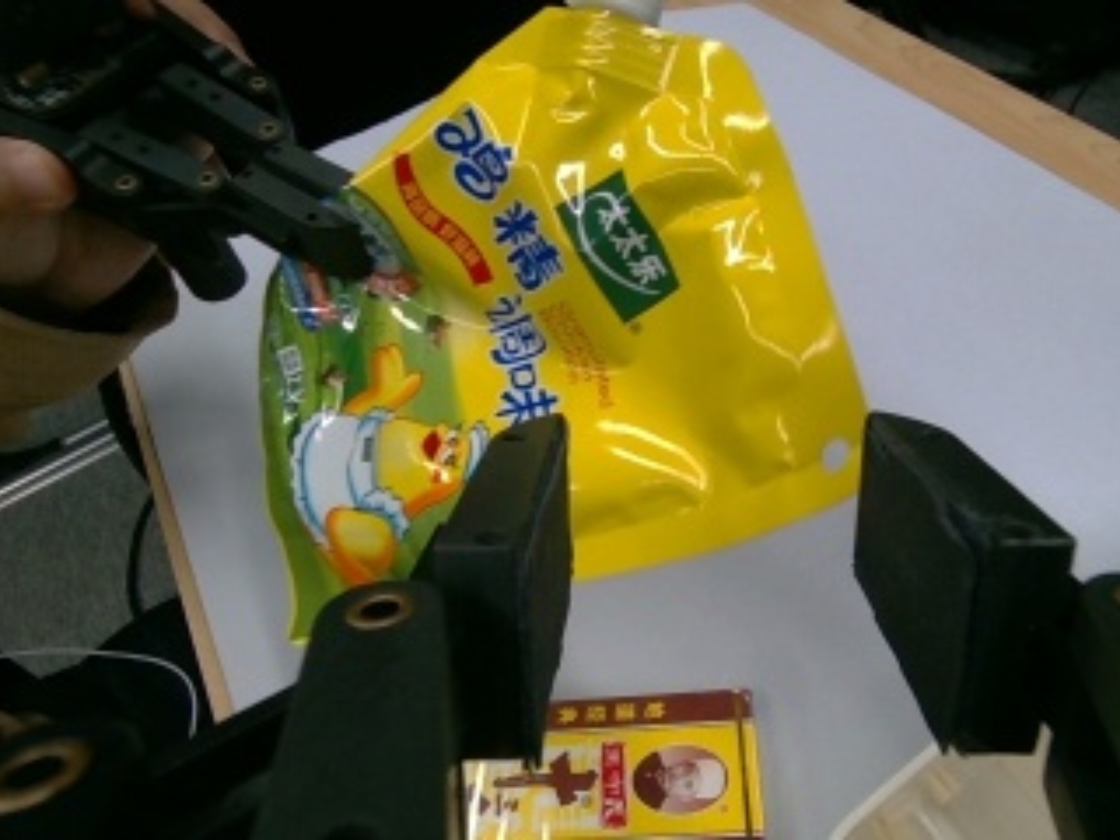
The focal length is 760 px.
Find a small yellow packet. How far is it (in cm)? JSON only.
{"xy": [596, 288], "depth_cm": 18.0}
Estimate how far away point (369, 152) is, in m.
0.542
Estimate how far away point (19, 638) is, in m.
1.138
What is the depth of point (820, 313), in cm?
17.1
